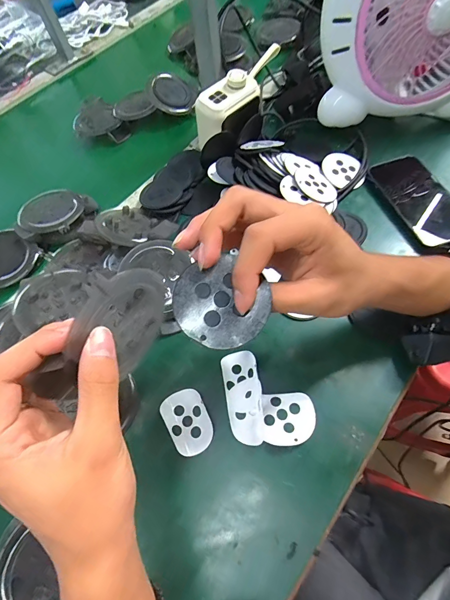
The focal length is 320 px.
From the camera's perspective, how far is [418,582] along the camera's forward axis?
1.134ft

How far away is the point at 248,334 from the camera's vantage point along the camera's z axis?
0.199 metres

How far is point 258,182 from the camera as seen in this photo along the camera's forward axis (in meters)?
0.408

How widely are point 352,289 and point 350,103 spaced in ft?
1.236

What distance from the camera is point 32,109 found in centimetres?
73.2

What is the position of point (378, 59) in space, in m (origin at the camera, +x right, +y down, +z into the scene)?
(0.244, -0.381, 0.500)

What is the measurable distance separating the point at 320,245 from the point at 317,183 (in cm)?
26.0

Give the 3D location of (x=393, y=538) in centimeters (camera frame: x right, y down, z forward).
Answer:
(20.2, 28.5, 37.8)

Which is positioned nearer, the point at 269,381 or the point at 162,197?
the point at 269,381

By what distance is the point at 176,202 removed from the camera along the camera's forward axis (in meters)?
0.445

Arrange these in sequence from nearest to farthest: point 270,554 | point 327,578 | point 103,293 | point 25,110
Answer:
point 103,293 → point 270,554 → point 327,578 → point 25,110

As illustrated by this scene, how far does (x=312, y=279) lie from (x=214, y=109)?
1.048ft

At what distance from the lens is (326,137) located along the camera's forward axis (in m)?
0.491

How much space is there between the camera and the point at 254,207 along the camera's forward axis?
0.676ft

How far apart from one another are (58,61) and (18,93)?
114 millimetres

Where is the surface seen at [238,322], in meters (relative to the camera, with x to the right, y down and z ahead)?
(0.008, 0.014, 0.200)

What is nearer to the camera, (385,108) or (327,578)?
(327,578)

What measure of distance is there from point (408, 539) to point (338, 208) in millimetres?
415

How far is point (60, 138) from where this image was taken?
80.5 centimetres

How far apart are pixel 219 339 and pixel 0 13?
3.449ft

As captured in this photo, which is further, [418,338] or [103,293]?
[418,338]

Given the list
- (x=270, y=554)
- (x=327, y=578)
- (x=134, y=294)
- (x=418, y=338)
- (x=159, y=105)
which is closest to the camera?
(x=134, y=294)

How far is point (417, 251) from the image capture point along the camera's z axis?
378 mm
